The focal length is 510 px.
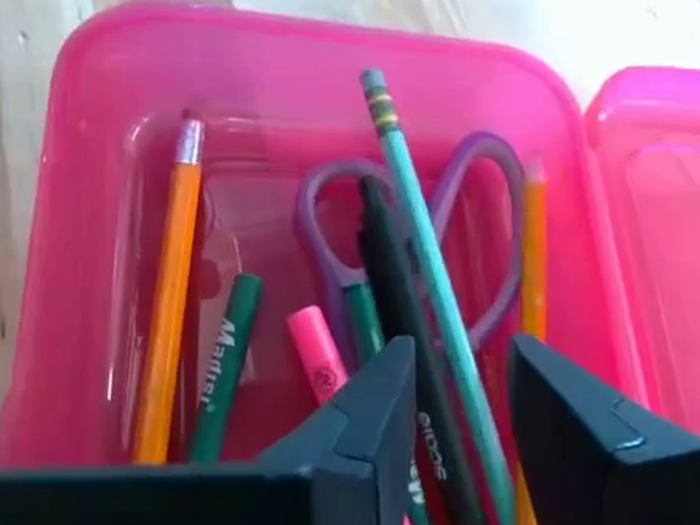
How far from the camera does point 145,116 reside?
0.498 ft

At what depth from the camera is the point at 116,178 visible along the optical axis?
15.0 cm

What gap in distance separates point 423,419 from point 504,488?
0.086 feet

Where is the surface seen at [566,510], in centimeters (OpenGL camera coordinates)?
(3.1, -3.6, -6.9)

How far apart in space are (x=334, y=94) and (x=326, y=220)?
0.126 ft

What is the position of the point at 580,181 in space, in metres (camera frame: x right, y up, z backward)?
(0.071, 0.025, -0.148)

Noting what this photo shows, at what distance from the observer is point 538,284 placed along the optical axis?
146 millimetres

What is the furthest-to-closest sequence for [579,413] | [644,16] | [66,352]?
[644,16] > [66,352] > [579,413]

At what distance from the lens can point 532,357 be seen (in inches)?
3.39

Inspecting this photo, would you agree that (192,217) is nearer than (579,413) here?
No

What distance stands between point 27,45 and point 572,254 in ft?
0.58

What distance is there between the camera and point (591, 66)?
0.20 m

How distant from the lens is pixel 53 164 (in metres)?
0.12

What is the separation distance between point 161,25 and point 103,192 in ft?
0.15

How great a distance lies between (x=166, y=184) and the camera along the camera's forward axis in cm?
15.5

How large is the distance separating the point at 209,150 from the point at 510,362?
11.3cm

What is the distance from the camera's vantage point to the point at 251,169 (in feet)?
0.53

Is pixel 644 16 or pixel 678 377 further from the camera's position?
pixel 644 16

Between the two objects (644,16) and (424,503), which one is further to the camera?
(644,16)

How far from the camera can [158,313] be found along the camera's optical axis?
0.14 metres

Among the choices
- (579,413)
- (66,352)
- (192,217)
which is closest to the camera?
(579,413)

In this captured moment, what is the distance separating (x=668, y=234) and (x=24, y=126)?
22.0cm

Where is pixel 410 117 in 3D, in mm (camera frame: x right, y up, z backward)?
(20, 47, -164)
